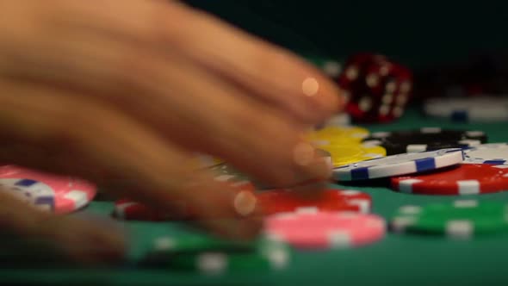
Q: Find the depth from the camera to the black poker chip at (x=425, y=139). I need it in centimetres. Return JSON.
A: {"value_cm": 43.8}
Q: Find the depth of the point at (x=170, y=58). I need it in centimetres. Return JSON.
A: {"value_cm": 25.1}
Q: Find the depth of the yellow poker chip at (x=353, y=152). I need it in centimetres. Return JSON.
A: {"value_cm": 40.2}
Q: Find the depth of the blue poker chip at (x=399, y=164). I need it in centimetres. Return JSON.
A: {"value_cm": 35.6}
